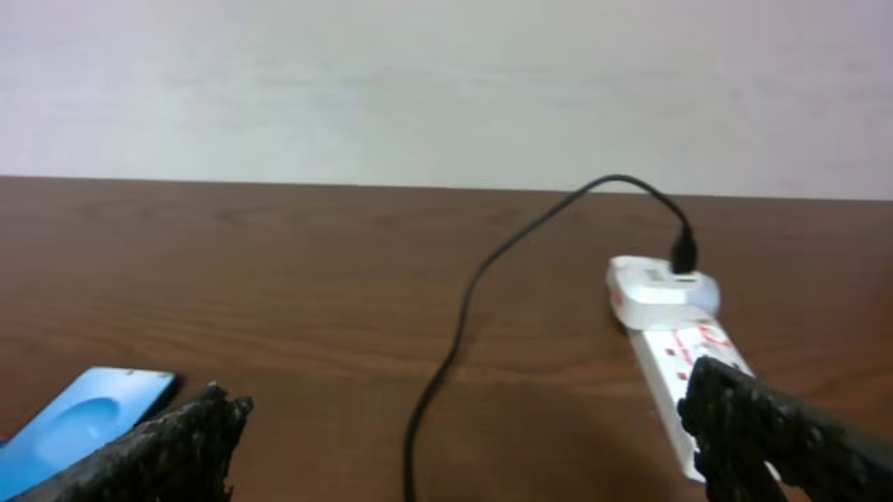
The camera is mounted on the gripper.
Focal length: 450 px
Prompt: Is the phone within a radius of 60 cm around the gripper fingertips?
Response: Yes

